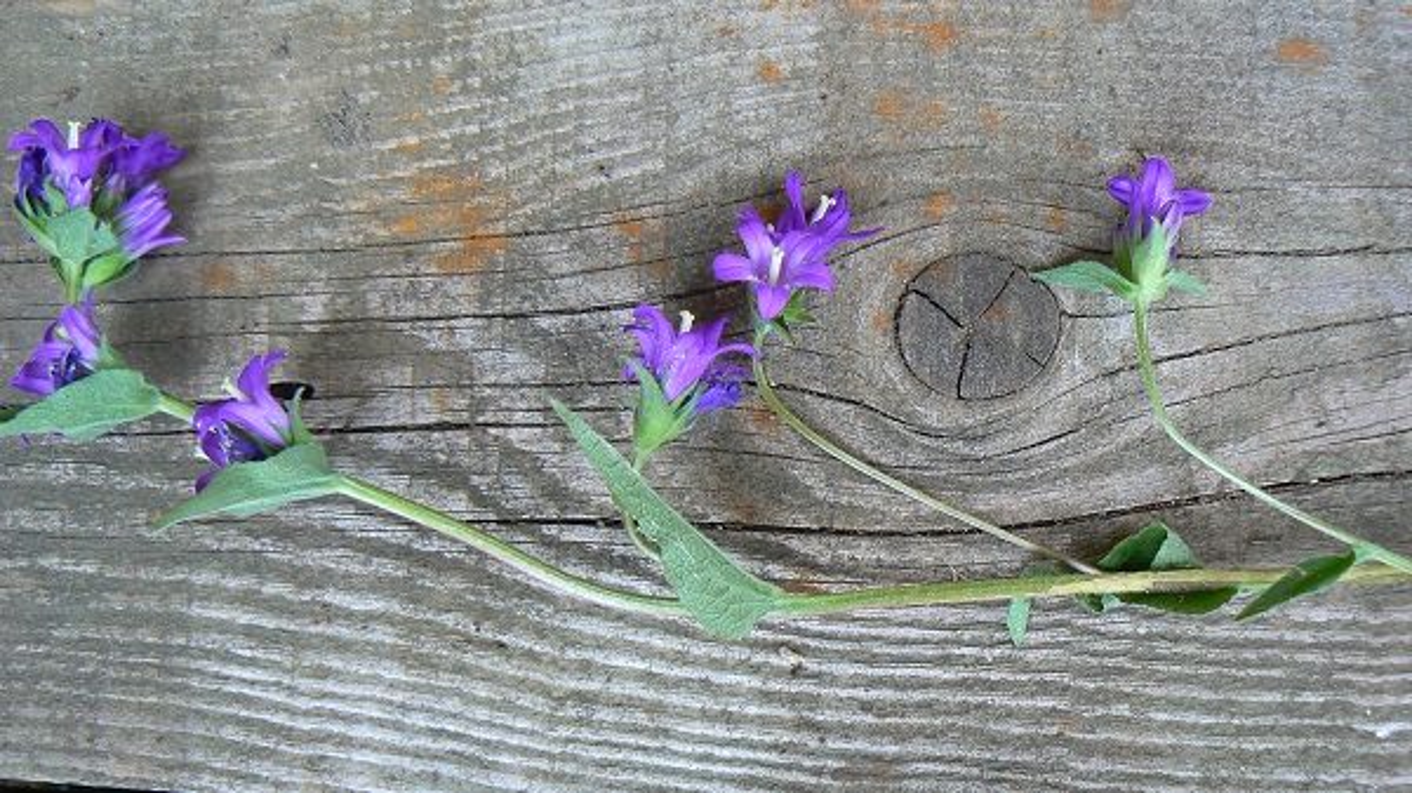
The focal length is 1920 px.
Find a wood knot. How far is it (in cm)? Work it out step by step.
Pixel: (977, 328)
Opposite edges: (897, 323), (1057, 330)
Span in the image = sqrt((1057 - 897)^2 + (330 - 323)^2) = 160 px
True span: about 4.3 cm
Depth = focal length * true span / span in the image = 1920 * 4.3 / 160 = 51.6 cm
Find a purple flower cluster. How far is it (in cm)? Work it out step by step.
Pixel: (95, 180)
Opposite edges: (10, 149), (170, 212)
Span in the image = sqrt((170 - 10)^2 + (212 - 149)^2) = 172 px
True span: about 4.5 cm
Depth = focal length * true span / span in the image = 1920 * 4.5 / 172 = 50.2 cm
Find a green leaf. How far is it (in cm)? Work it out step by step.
Pixel: (681, 544)
Opposite edges: (551, 401), (754, 624)
Span in the image = sqrt((754 - 551)^2 + (624 - 401)^2) = 302 px
True span: about 7.4 cm
Depth = focal length * true span / span in the image = 1920 * 7.4 / 302 = 47.0 cm
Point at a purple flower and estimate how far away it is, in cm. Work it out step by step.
Pixel: (789, 248)
Opposite edges: (728, 281), (846, 205)
Span in the image = sqrt((846 - 728)^2 + (281 - 205)^2) = 140 px
True span: about 3.6 cm
Depth = focal length * true span / span in the image = 1920 * 3.6 / 140 = 49.4 cm
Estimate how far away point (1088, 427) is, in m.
0.516
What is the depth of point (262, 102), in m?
0.534
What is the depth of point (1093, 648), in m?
0.515
